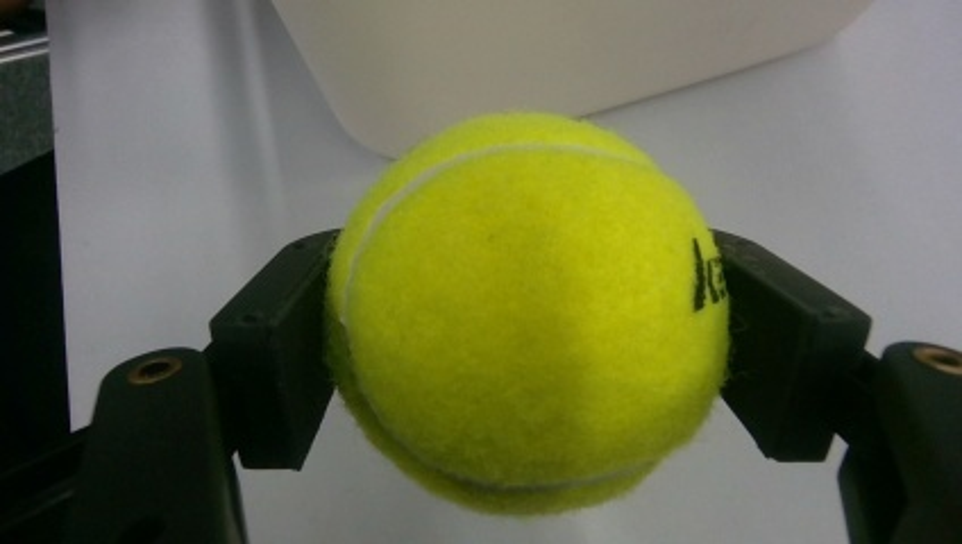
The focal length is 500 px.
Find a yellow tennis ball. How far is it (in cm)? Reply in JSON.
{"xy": [529, 300], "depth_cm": 7.2}
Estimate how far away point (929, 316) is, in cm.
19.8
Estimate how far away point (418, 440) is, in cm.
7.6
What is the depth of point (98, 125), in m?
0.227
